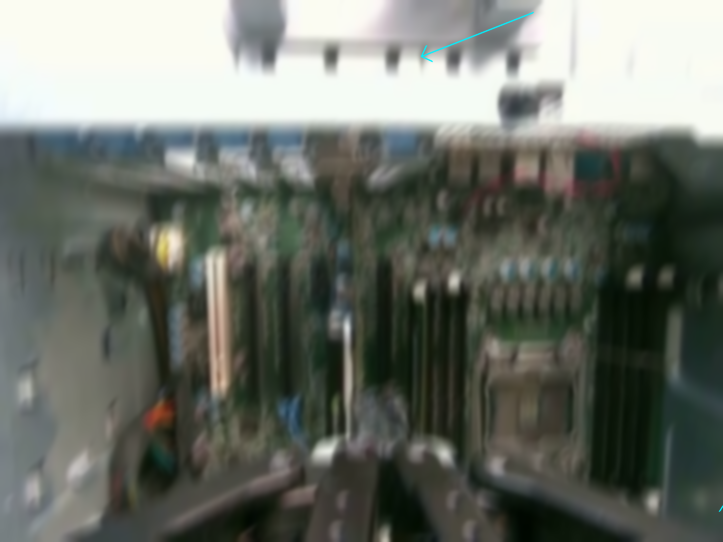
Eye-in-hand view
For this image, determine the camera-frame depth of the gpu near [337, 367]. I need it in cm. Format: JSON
{"answer_cm": 22.4}
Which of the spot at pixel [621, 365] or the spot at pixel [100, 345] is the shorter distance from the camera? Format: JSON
{"answer": "spot at pixel [100, 345]"}
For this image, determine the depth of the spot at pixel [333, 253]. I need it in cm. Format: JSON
{"answer_cm": 28.7}
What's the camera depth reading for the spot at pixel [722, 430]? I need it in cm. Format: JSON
{"answer_cm": 26.5}
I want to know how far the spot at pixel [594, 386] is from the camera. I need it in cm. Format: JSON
{"answer_cm": 30.6}
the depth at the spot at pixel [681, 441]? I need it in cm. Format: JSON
{"answer_cm": 29.5}
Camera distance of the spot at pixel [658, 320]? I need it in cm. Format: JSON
{"answer_cm": 30.3}
